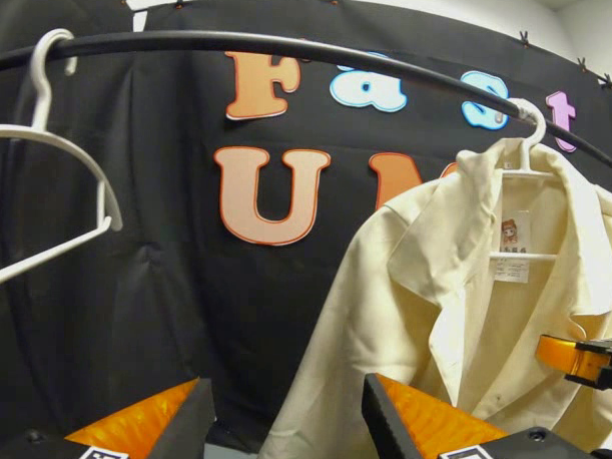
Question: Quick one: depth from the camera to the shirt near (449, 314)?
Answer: Approximately 284 millimeters

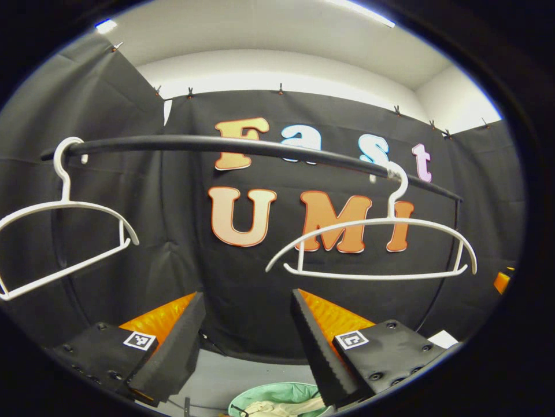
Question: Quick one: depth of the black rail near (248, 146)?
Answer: Approximately 187 millimeters

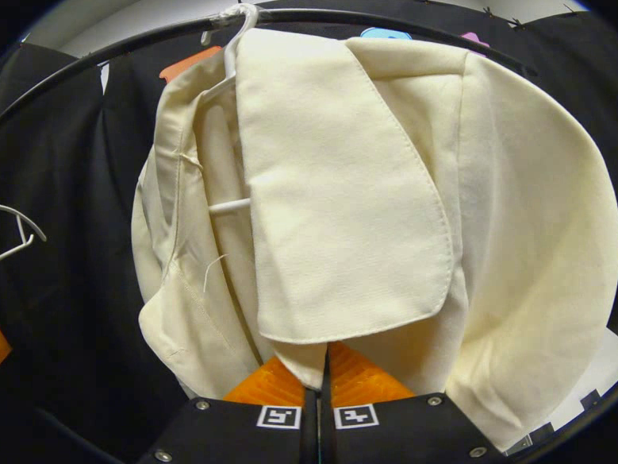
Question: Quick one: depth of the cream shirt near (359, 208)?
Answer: Approximately 82 millimeters

